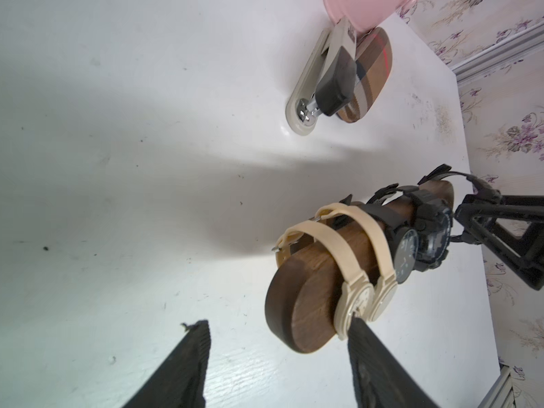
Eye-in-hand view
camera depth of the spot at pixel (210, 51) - 198 mm
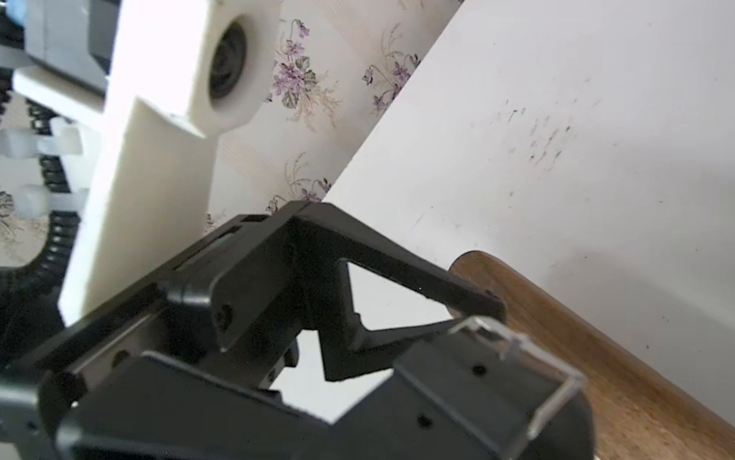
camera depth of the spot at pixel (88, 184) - 135 mm
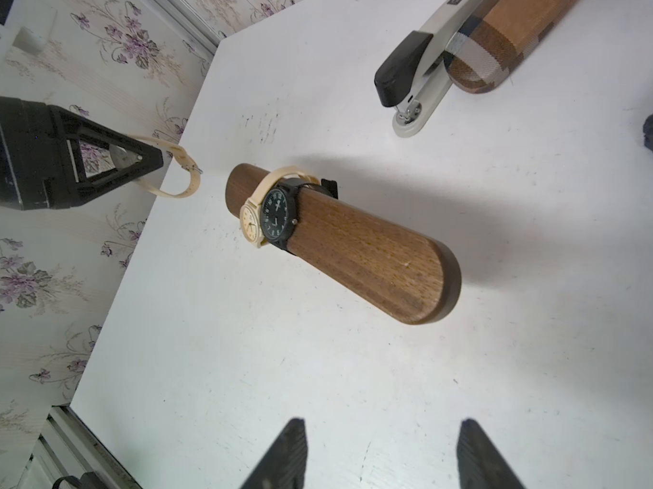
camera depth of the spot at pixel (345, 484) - 249 mm
